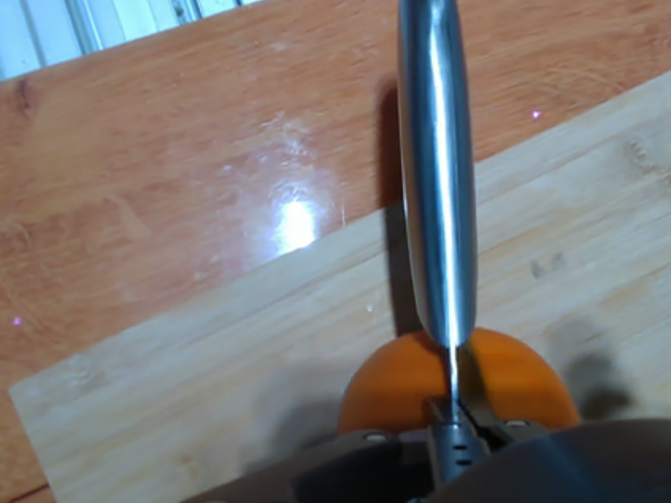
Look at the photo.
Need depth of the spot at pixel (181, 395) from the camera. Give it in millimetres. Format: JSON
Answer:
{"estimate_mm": 285}
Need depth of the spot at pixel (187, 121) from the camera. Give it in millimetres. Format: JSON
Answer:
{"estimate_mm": 315}
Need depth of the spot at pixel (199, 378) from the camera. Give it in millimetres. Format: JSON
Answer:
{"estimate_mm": 286}
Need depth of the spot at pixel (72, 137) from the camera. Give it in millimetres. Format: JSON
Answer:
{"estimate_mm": 312}
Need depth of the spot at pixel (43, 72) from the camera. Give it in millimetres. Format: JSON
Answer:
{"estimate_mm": 314}
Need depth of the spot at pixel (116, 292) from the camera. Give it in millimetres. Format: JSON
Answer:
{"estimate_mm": 306}
